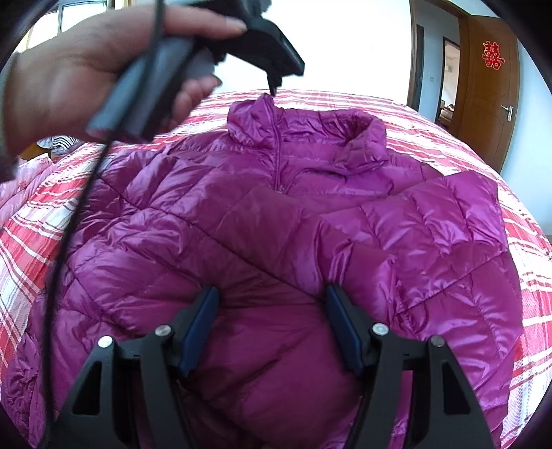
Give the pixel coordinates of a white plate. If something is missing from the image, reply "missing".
missing

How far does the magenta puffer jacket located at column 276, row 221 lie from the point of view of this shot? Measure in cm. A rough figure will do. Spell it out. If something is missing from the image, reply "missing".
Twelve centimetres.

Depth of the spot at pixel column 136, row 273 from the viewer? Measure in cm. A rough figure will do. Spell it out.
Eleven centimetres.

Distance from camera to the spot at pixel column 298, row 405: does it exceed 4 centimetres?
Yes.

